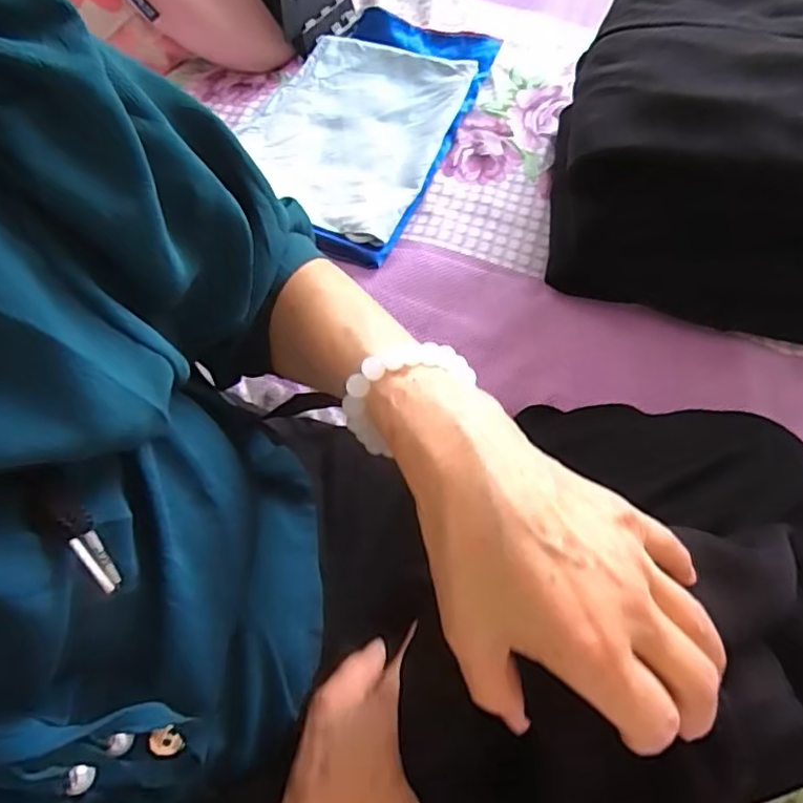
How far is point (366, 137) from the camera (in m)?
0.655
